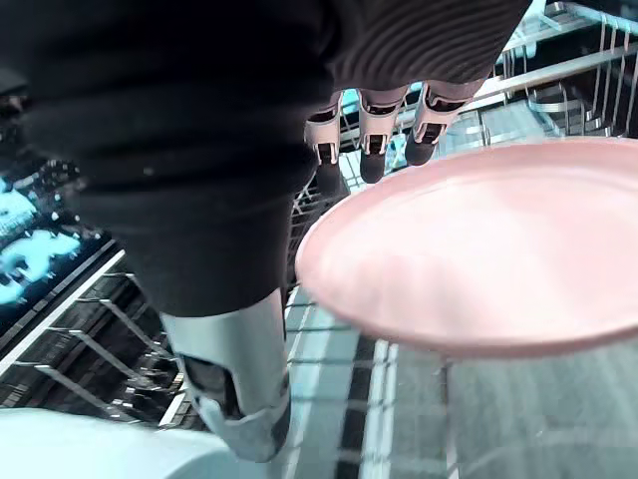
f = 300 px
Which would the camera see as farther away: point [589, 443] or point [602, 319]?
point [589, 443]

Which would the camera see as farther away: point [550, 438] or point [149, 188]?
point [550, 438]

how far is point [602, 319] from point [488, 22] in real life
around 8.3 centimeters

distance camera point [407, 33]
around 7.2 centimeters

How far off is point [488, 22] from whoever took this picture?
around 8.2 centimeters

